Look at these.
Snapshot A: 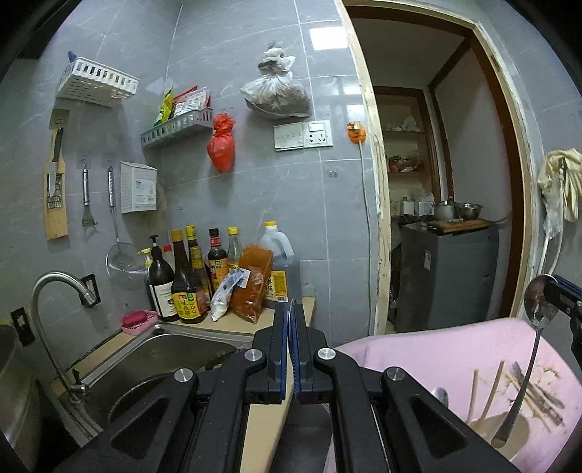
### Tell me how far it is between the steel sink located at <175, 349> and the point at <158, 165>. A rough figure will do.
0.65 metres

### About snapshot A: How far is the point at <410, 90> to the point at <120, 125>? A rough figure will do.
2.20 metres

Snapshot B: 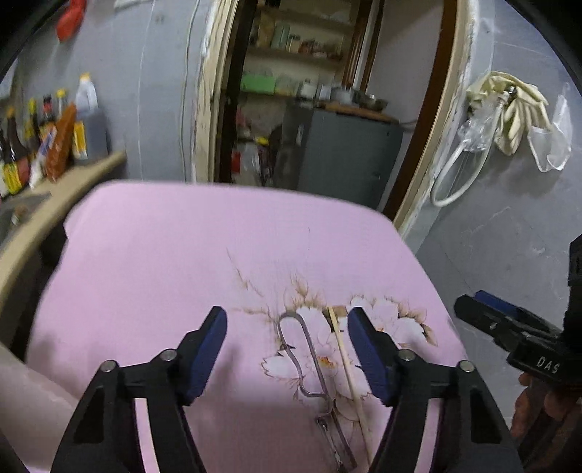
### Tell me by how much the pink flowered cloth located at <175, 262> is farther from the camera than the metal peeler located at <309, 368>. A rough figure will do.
0.05 metres

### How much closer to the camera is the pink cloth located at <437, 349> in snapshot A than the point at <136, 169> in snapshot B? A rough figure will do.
0.16 metres

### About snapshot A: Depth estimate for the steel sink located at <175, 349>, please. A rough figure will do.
0.51 metres

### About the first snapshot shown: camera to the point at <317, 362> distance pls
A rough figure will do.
0.07 metres

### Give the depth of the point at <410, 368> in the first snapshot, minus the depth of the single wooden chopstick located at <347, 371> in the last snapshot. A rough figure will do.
0.15 metres

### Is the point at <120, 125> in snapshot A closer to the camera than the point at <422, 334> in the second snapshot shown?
no

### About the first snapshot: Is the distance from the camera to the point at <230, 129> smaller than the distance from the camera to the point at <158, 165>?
yes

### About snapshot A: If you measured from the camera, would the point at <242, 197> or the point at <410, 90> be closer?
the point at <242, 197>

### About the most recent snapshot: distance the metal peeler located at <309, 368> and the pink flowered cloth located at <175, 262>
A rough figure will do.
0.17 metres

